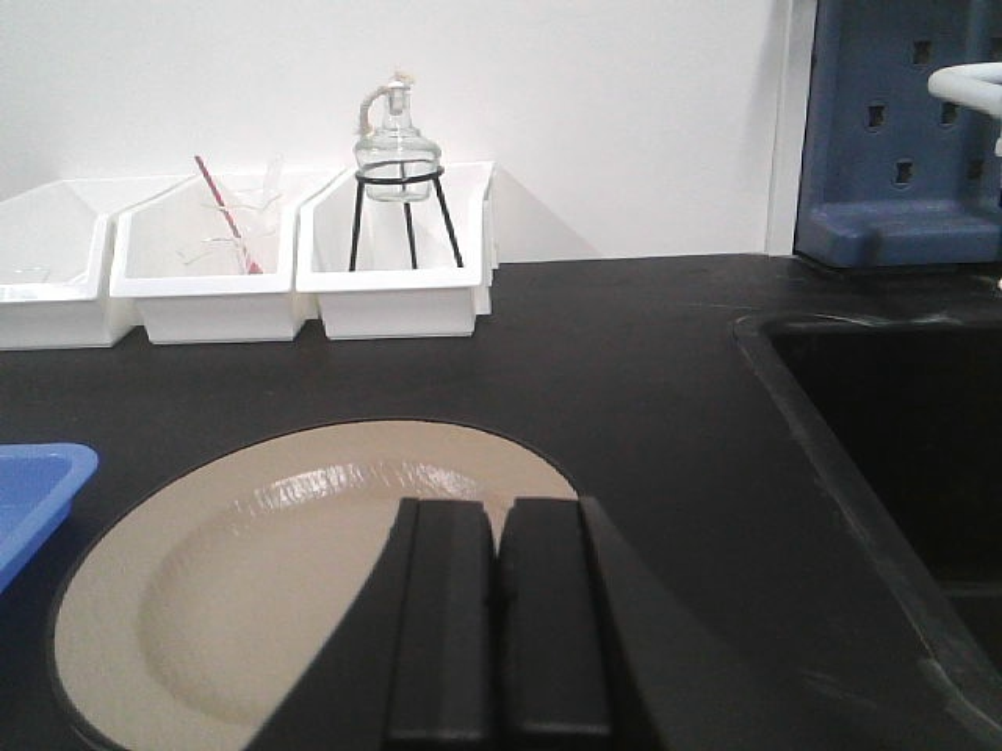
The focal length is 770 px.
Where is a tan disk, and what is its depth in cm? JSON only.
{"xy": [235, 595], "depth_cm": 34.6}
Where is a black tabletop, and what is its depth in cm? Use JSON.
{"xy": [658, 360], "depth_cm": 61.1}
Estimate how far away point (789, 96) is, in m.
0.78
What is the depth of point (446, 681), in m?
0.08
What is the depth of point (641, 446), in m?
0.49
